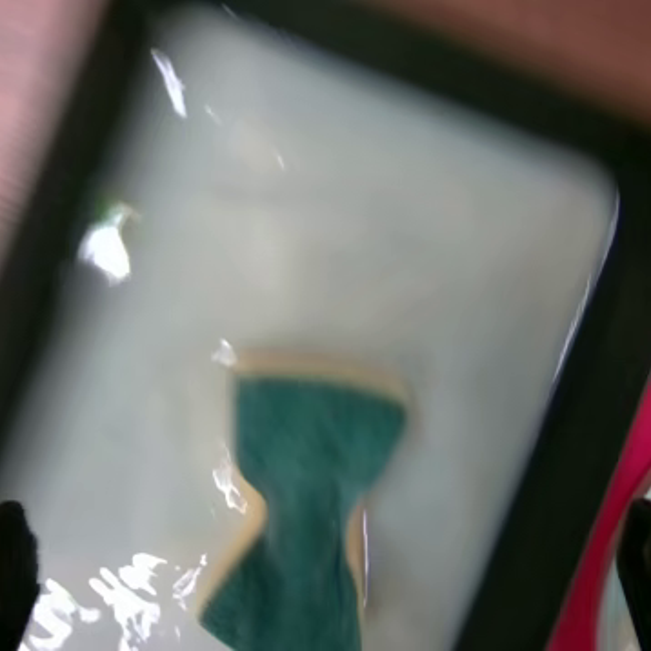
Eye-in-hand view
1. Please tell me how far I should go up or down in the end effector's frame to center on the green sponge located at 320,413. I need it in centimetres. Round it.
Down 3 centimetres.
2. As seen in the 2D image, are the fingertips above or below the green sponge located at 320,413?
Below.
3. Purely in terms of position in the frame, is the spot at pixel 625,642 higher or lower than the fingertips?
Lower.
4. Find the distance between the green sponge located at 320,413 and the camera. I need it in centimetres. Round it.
18 centimetres.
